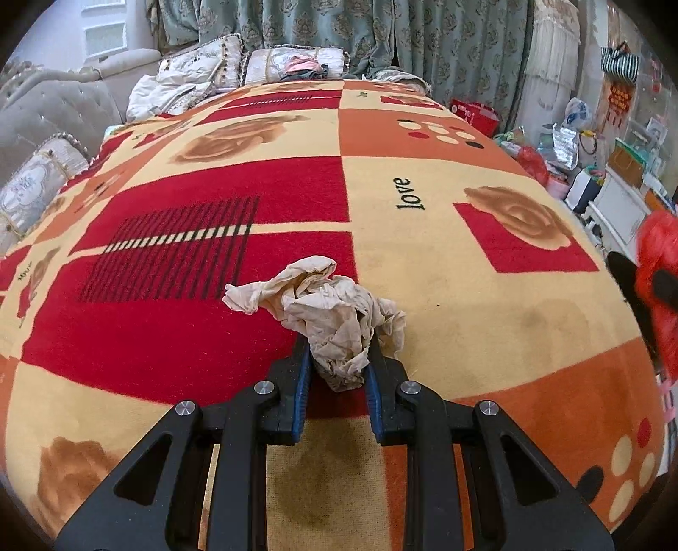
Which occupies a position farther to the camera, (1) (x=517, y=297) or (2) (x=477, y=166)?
(2) (x=477, y=166)

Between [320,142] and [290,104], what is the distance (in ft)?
0.902

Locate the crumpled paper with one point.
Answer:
(334, 313)

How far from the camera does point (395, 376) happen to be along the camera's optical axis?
3.41 inches

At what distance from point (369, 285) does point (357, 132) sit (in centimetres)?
28.0

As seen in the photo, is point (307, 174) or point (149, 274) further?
point (307, 174)

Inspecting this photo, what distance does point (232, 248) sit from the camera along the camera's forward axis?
176mm

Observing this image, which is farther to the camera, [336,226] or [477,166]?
[477,166]

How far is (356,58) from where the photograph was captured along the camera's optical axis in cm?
128.0

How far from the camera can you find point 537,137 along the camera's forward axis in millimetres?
1418

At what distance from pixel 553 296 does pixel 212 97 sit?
68.00 inches

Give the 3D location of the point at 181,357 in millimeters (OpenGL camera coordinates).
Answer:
(-84, -44, -121)

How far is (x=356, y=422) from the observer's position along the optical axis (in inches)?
4.12

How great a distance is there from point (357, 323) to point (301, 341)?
2.5 cm

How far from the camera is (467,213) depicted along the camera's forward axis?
0.693 feet

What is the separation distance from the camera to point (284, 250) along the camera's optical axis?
6.89 inches

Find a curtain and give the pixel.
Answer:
(381, 33)

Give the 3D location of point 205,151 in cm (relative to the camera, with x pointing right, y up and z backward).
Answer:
(-18.5, 17.9, -30.8)

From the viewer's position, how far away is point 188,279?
0.514 feet
